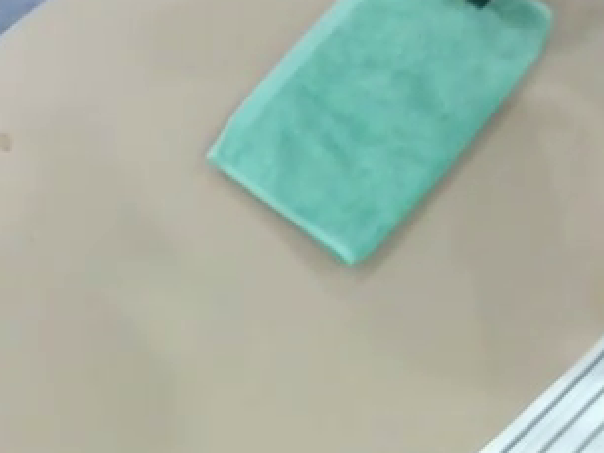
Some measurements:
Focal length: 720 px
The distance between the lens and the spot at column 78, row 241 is 624 millimeters.
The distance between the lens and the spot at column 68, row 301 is 610 millimeters.
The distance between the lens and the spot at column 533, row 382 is 615 millimeters.
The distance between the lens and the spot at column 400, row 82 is 667 millimeters.
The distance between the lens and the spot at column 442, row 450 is 596 millimeters.
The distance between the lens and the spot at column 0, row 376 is 590 millimeters.
